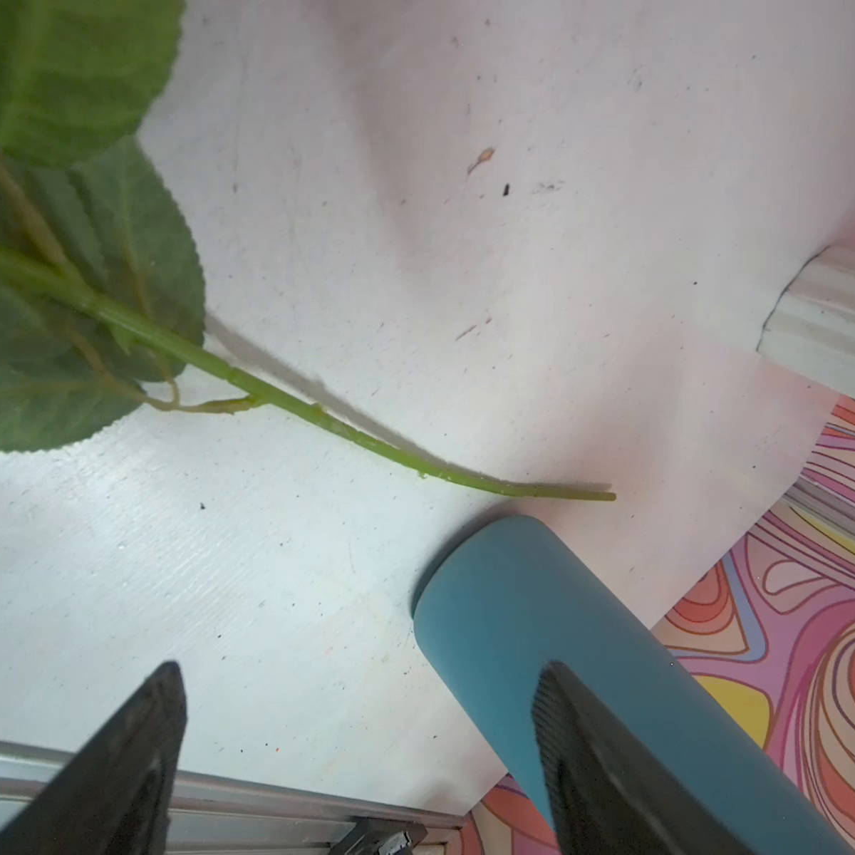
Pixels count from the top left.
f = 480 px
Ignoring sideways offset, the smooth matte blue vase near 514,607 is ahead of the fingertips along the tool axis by 10 centimeters.
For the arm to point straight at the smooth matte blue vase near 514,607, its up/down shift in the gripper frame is 9 centimeters down.
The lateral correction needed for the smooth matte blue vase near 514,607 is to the right.
